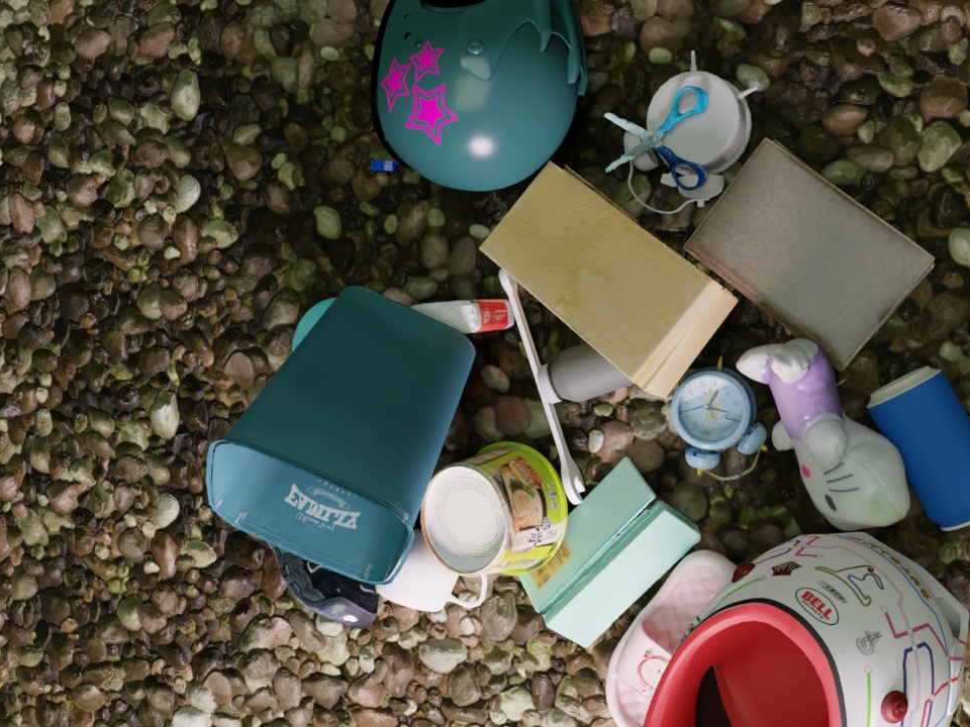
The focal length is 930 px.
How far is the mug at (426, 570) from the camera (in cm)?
103.3
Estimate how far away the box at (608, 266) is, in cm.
93.3
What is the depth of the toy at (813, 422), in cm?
89.5
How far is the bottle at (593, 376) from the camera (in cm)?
99.4
